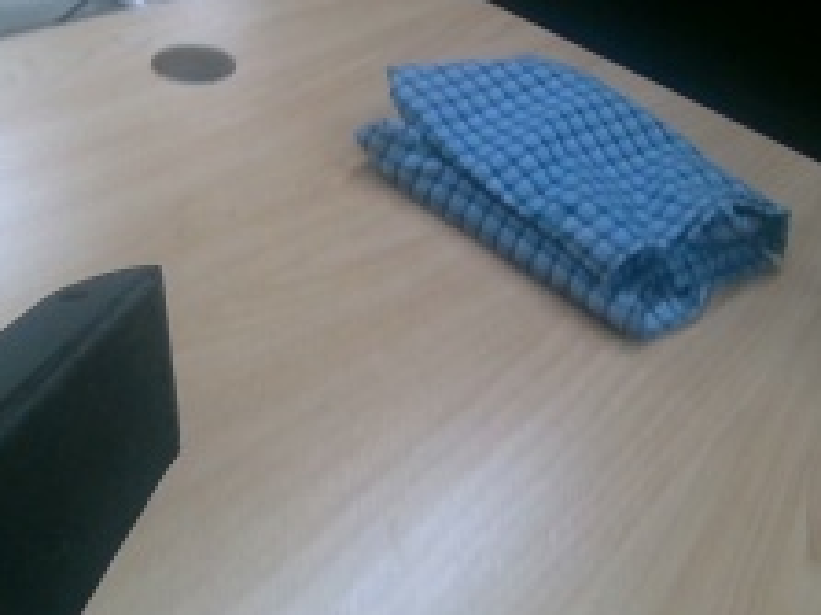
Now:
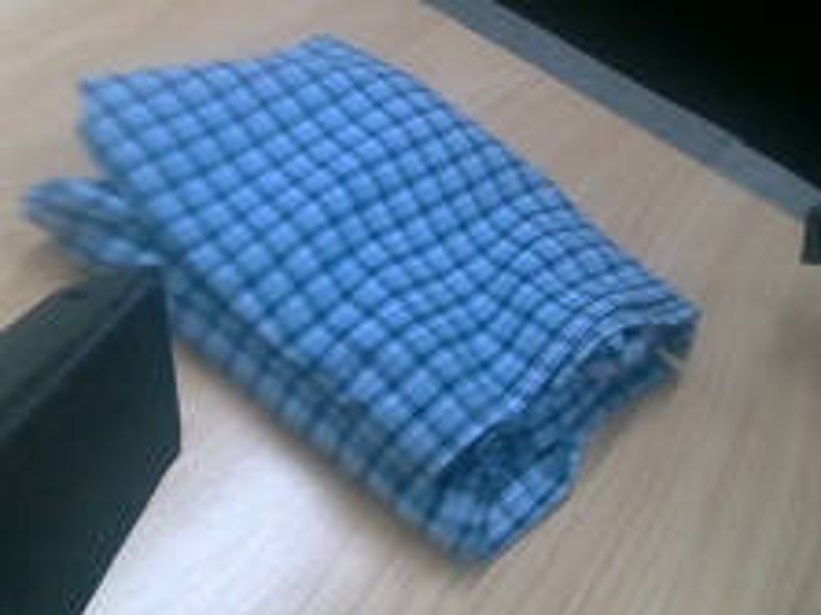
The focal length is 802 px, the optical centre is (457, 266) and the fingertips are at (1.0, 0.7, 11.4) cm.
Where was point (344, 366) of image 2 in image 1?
[555, 215]
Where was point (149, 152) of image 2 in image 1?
[432, 104]
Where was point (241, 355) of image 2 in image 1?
[489, 217]
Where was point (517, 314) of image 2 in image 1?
[663, 200]
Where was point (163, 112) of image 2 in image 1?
[439, 84]
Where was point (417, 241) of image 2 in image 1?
[596, 160]
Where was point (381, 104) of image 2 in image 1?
[570, 86]
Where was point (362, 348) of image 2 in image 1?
[566, 205]
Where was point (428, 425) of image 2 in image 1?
[609, 241]
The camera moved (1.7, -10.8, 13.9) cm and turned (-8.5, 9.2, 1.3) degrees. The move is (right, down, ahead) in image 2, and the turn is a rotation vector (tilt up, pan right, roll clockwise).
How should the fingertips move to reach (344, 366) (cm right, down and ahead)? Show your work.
Match in image 1: (555, 215)
Lens distortion: small
Corrected for the turn = (555, 215) rotated by (8.5, -9.2, -1.3) degrees = (424, 93)
Shift in y = 93 - 366 = -273 px
Pixels from centre = 93 - 266 = -173 px
Depth = (focal length * move down - pixels from centre * move ahead) / shift = (802 * (-10.8) - (-173) * 13.9) / (-273) = (-8661.6 - (-2404.7)) / (-273) = -6256.9 / (-273) = 22.9 cm
Right of the camera = (x - centre x) * depth / focal length = (344 - 457) * 22.9 / 802 = -3.2 cm
Down from the camera = (y - centre y) * depth / focal length = (366 - 266) * 22.9 / 802 = 2.9 cm
Offset = (right, down, depth) - fingertips = (-3.2, 2.9, 22.9) - (1.0, 0.7, 11.4) = (-4.2, 2.2, 11.5) cm
Would the fingertips close on that exact spot? no
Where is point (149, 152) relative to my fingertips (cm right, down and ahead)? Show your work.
Match in image 1: (432, 104)
Lens distortion: small
Corrected for the turn = (432, 104) rotated by (8.5, -9.2, -1.3) degrees = (292, -27)
Shift in y = -27 - 152 = -179 px
Pixels from centre = -27 - 266 = -293 px
Depth = (focal length * move down - pixels from centre * move ahead) / shift = (802 * (-10.8) - (-293) * 13.9) / (-179) = (-8661.6 - (-4072.7)) / (-179) = -4588.9 / (-179) = 25.6 cm
Right of the camera = (x - centre x) * depth / focal length = (149 - 457) * 25.6 / 802 = -9.8 cm
Down from the camera = (y - centre y) * depth / focal length = (152 - 266) * 25.6 / 802 = -3.6 cm
Offset = (right, down, depth) - fingertips = (-9.8, -3.6, 25.6) - (1.0, 0.7, 11.4) = (-10.8, -4.3, 14.2) cm
Would the fingertips close on that exact spot? no
